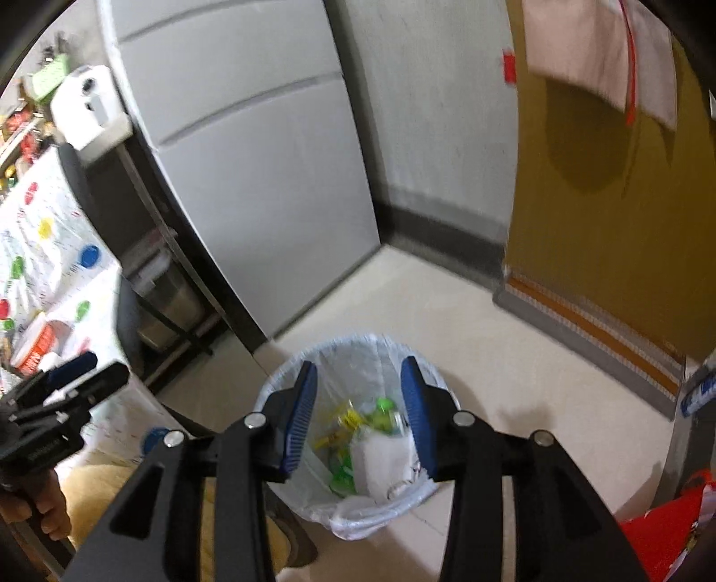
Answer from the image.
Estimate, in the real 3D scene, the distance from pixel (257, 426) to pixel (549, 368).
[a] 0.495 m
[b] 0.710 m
b
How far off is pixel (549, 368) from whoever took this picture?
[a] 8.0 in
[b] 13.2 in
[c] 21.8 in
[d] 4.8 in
c
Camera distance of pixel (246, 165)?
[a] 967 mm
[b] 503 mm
b
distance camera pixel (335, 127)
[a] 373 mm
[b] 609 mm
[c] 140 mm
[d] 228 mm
b
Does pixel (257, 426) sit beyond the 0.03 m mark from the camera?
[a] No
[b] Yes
b
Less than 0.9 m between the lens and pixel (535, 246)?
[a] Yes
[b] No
a
